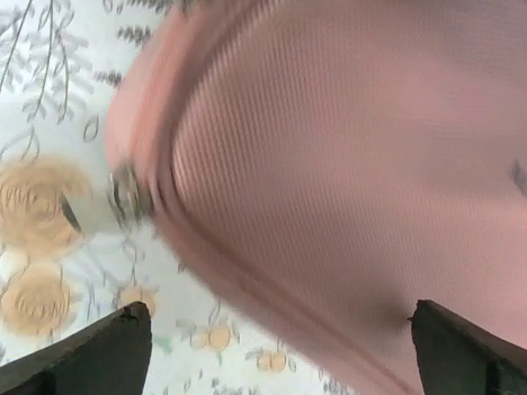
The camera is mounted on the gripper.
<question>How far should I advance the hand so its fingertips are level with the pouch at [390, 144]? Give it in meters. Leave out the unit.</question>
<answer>0.031</answer>
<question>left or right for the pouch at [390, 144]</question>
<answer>right</answer>
